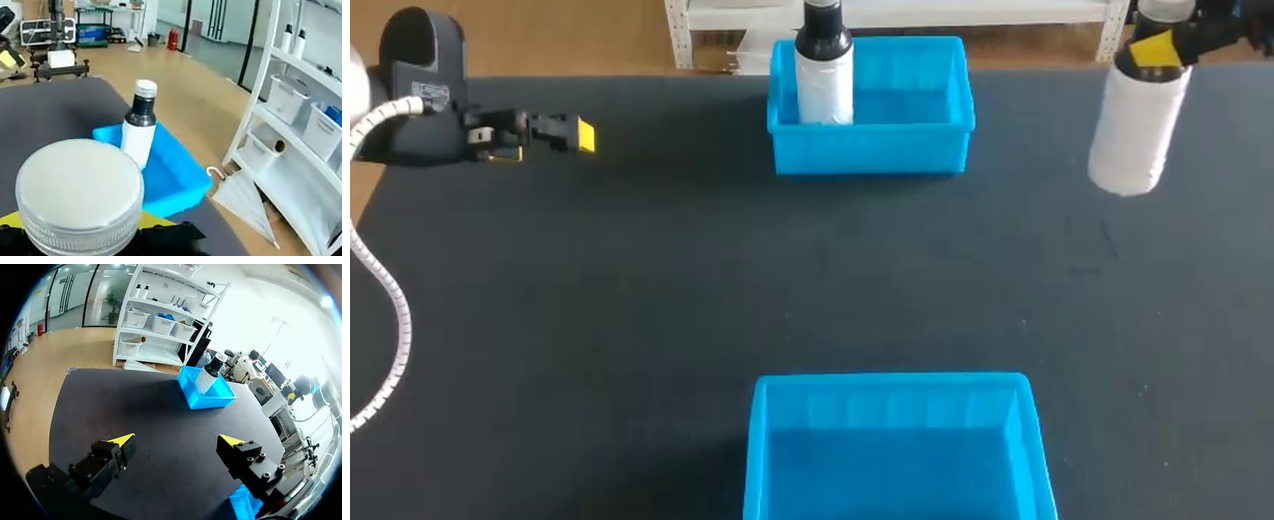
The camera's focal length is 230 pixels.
1. Is the distance from the camera to the cap near (x=81, y=198) greater than the distance to the surface at (x=176, y=114)? Return a boolean.
False
2. How far is the surface at (x=57, y=42) from where the picture was taken? No need to be exact.
2.3 m
3. farther from camera: the surface at (x=33, y=233) or the surface at (x=197, y=32)?
The surface at (x=197, y=32)
4. What's the distance to the surface at (x=84, y=57) from the camera position? No need to be exact.
3.2 m
5. In this image, which is closer: the surface at (x=230, y=114) or the surface at (x=92, y=32)?
The surface at (x=230, y=114)
